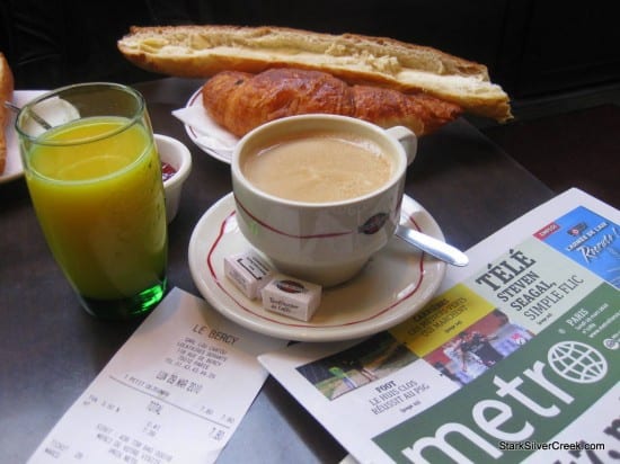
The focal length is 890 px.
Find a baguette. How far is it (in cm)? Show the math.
Location: (317, 55)
Edges: (121, 38), (506, 96)
Span in the image = √((506 - 121)² + (96 - 38)²) = 389 px
Physical span ≈ 31.4 cm
Depth = focal length × physical span / span in the image = 890 × 31.4 / 389 = 71.8 cm
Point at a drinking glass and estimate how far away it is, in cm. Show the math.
Location: (99, 195)
Edges: (70, 87), (129, 317)
Span in the image = √((129 - 70)² + (317 - 87)²) = 237 px
Physical span ≈ 12.5 cm
Depth = focal length × physical span / span in the image = 890 × 12.5 / 237 = 46.9 cm
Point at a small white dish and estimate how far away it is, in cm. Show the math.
Location: (342, 302)
Edges: (191, 270), (436, 288)
Span in the image = √((436 - 191)² + (288 - 270)²) = 246 px
Physical span ≈ 13.7 cm
Depth = focal length × physical span / span in the image = 890 × 13.7 / 246 = 49.6 cm
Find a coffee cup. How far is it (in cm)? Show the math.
Location: (328, 205)
Edges: (238, 223), (414, 155)
Span in the image = √((414 - 238)² + (223 - 155)²) = 189 px
Physical span ≈ 10.2 cm
Depth = focal length × physical span / span in the image = 890 × 10.2 / 189 = 48.0 cm
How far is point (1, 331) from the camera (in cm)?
49.8
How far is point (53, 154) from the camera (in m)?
0.449
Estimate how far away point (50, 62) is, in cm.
92.9
